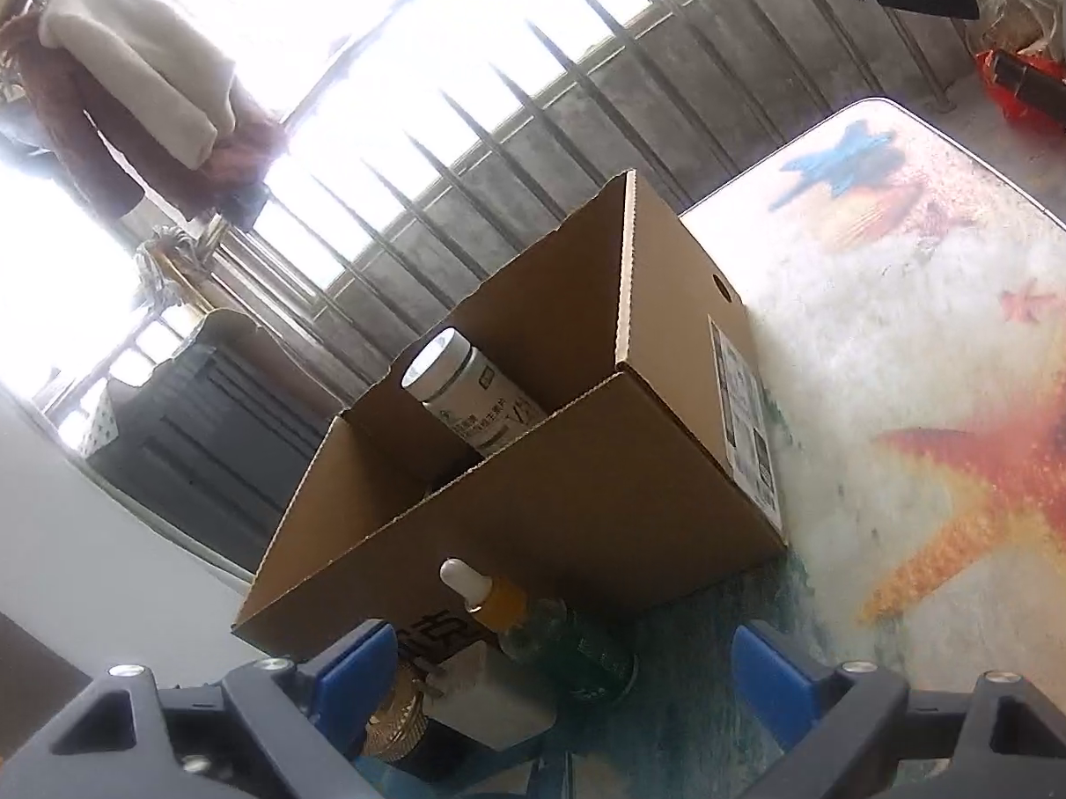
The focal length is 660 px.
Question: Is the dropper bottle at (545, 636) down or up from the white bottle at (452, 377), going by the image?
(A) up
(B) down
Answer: (B)

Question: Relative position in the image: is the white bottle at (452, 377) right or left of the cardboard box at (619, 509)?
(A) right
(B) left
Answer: (B)

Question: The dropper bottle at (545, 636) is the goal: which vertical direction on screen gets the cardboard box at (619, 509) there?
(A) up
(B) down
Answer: (B)

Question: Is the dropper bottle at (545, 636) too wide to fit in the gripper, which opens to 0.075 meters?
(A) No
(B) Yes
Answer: (A)

